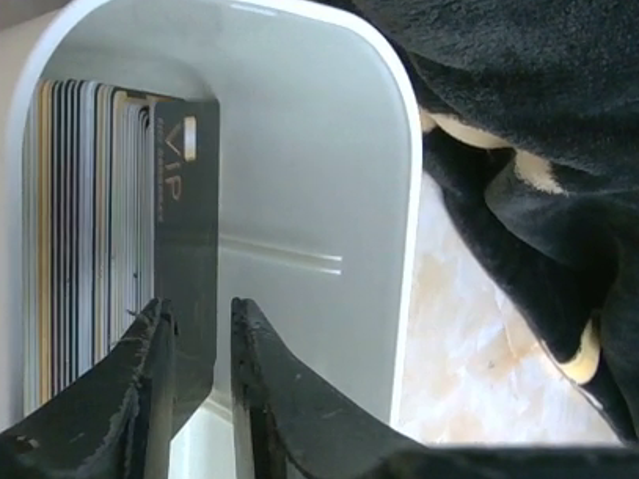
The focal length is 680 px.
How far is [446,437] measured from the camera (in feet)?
1.163

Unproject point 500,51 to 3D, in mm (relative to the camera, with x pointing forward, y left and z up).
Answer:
(185, -46, 49)

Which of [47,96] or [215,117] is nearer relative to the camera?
[47,96]

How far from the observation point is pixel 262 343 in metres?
0.114

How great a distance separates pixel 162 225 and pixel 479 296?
22.4cm

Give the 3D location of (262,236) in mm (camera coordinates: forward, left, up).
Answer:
(195, 17, 1)

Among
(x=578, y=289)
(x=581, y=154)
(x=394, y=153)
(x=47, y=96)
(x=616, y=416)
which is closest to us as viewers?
(x=47, y=96)

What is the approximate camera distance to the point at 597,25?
0.168 meters

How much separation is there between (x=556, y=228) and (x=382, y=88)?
19.9 centimetres

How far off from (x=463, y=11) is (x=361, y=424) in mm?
121

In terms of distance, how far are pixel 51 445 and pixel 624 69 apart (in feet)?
0.538

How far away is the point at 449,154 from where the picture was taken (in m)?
0.296

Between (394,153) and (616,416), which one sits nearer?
(394,153)

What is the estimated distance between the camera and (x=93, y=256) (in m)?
0.150

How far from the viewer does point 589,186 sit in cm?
22.3

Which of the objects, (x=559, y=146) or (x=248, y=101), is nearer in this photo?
(x=248, y=101)

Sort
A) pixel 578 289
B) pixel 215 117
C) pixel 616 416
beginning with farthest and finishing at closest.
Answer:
pixel 616 416 → pixel 578 289 → pixel 215 117

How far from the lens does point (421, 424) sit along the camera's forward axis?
335 mm

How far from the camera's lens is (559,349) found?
40.9cm

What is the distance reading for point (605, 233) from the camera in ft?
1.073

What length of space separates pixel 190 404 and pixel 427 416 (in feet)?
0.541

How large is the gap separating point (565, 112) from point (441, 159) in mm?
100

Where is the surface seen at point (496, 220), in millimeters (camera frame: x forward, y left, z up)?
(336, -81, 9)
